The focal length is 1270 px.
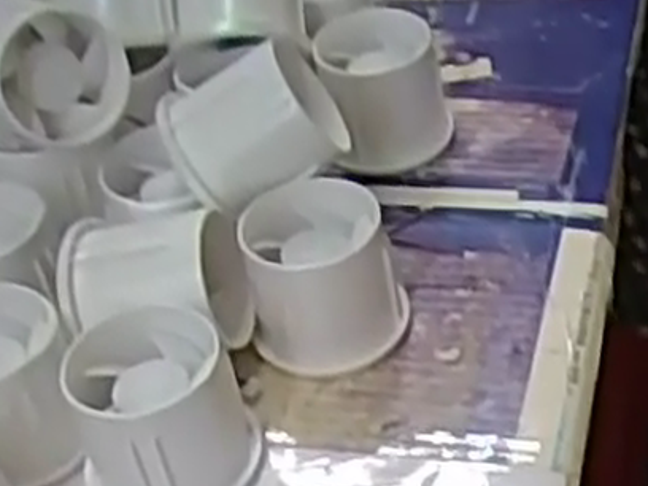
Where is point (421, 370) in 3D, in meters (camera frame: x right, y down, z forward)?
(0.035, 0.046, 0.453)

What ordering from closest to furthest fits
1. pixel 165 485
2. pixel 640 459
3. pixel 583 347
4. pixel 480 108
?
pixel 165 485, pixel 583 347, pixel 480 108, pixel 640 459

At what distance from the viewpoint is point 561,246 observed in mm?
486

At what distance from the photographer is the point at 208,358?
1.321 feet

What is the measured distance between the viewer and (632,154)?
30.32 inches

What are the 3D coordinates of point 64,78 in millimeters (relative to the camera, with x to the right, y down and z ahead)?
(-96, -61, 484)

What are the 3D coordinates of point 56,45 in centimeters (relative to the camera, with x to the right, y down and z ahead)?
(-9.8, -7.3, 48.1)

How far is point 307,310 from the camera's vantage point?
17.37 inches

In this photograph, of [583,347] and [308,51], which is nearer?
[583,347]

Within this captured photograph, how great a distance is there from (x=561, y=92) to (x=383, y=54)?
0.09m

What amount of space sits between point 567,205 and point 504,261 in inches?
1.66

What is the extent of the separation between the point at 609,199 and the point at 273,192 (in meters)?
0.14

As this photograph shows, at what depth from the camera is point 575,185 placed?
1.683 feet

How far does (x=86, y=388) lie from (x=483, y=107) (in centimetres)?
23.4

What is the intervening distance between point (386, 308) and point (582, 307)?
0.239 feet

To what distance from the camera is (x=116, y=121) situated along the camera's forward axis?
491mm

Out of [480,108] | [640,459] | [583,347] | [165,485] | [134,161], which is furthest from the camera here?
[640,459]

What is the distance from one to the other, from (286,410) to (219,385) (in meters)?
0.04

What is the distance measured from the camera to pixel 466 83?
1.912 feet

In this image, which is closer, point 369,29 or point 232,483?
point 232,483

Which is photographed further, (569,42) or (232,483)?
(569,42)

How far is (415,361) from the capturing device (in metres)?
0.46

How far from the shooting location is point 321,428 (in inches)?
17.27
